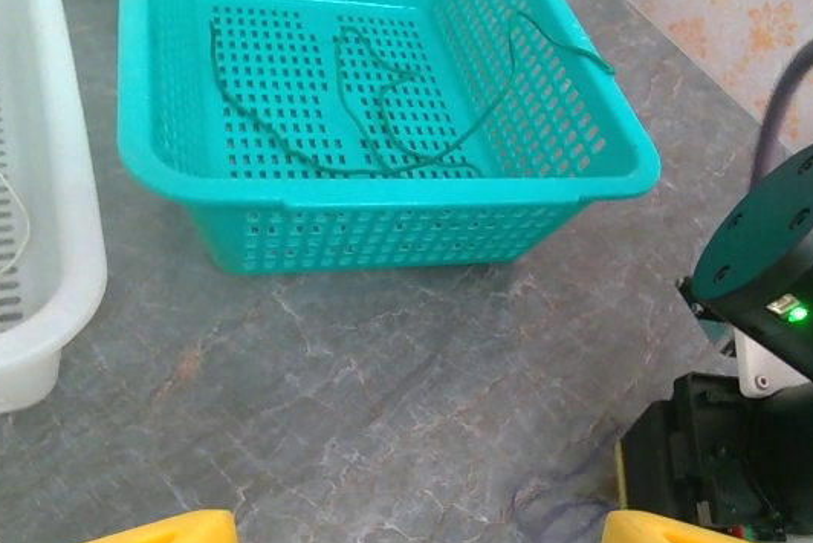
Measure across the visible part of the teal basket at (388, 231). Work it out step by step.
Actual span ≈ 26.2 cm
Edges: (118, 110), (633, 110)
Apparent span = 633 − 118 = 515 px
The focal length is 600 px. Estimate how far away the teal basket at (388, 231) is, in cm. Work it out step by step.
Depth = focal length × actual span ÷ apparent span = 600 × 26.2 ÷ 515 = 30.5 cm
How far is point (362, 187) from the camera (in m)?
0.255
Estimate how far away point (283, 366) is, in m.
0.319
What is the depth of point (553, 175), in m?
0.373
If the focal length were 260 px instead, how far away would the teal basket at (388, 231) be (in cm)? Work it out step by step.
Depth = focal length × actual span ÷ apparent span = 260 × 26.2 ÷ 515 = 13.2 cm
